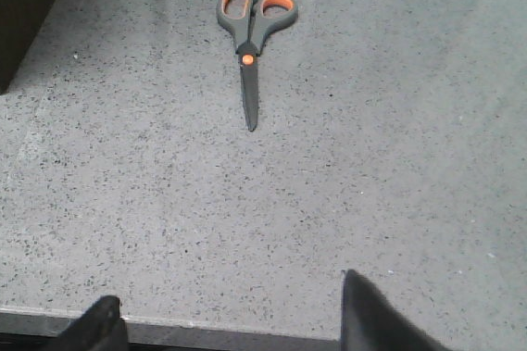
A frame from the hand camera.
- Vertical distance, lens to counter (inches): 10.3
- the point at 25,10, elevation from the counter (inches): 1.1
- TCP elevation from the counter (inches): 5.9
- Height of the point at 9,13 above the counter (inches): 1.7
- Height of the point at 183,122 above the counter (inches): 0.0
